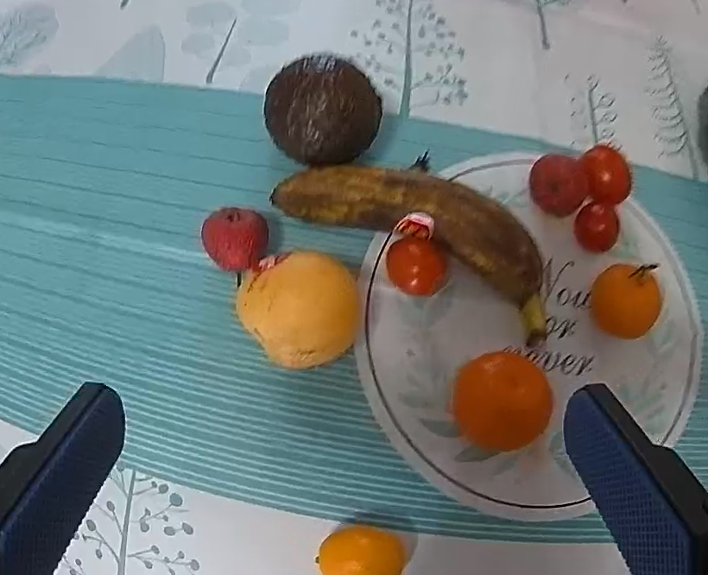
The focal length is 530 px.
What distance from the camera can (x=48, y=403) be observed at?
0.791 ft

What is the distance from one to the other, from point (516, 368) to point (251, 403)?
124 mm

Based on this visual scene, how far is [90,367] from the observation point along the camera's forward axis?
25.0 centimetres

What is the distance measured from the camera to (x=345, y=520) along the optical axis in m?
0.231

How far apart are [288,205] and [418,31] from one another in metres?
0.173

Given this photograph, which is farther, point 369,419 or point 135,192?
point 135,192

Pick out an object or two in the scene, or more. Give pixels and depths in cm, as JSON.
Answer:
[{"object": "small orange", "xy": [358, 558], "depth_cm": 19.9}]

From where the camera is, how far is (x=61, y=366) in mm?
249

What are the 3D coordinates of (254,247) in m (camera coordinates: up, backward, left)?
(0.019, -0.253, 0.048)

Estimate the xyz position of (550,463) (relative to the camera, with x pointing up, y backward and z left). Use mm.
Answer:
(-88, -242, -97)

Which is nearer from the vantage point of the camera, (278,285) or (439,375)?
(278,285)

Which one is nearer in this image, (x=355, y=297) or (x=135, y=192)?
(x=355, y=297)

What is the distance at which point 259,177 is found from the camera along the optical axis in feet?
0.955

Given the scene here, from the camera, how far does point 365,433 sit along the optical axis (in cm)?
24.5

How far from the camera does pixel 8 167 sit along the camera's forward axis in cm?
28.9

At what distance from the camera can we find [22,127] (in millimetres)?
300

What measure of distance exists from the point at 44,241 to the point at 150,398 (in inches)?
4.59

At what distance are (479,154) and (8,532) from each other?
295 millimetres
